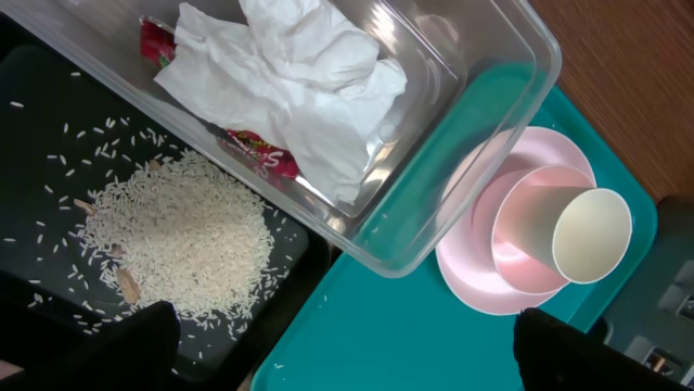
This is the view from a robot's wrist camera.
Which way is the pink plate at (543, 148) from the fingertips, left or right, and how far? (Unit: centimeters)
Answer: It's 19.1cm right.
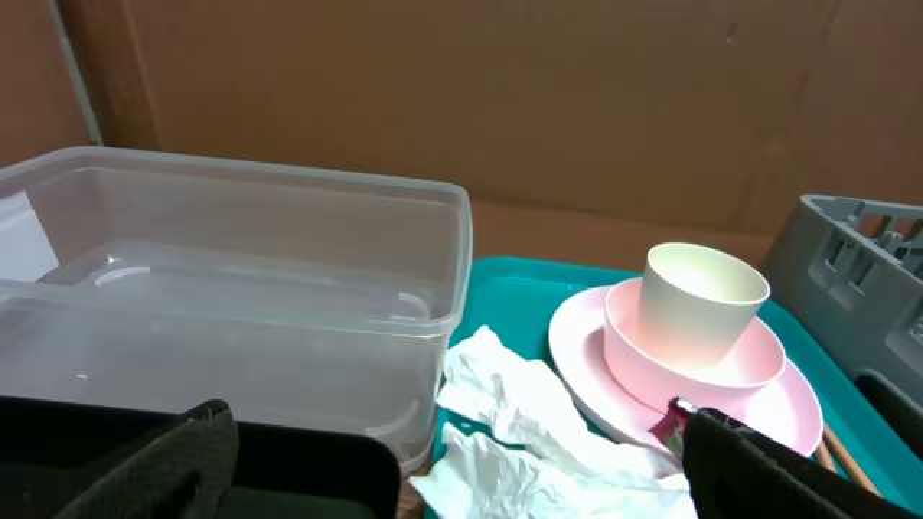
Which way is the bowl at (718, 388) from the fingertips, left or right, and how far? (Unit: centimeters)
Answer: It's 15.2cm right.
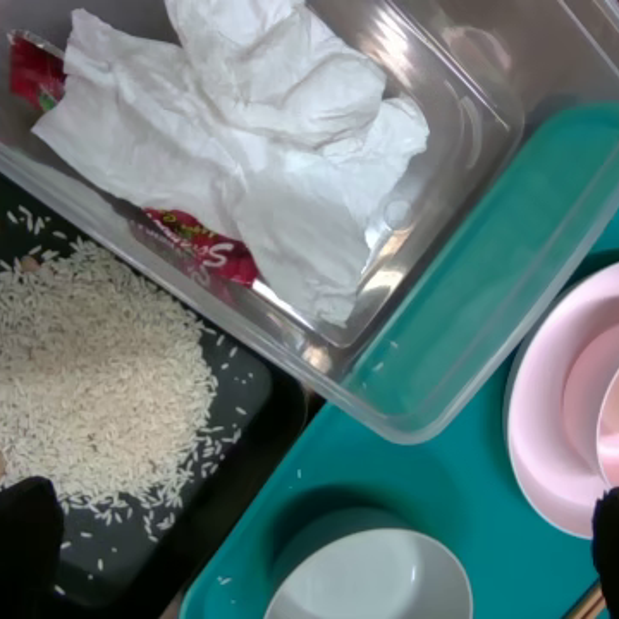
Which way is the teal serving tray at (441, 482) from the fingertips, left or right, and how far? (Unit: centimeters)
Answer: It's 6.9cm right.
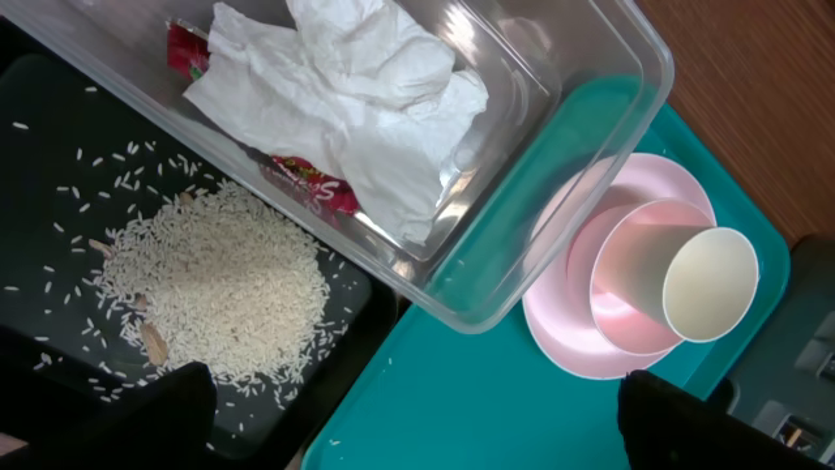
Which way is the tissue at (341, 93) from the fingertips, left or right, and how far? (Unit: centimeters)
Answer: It's 4.2cm left.
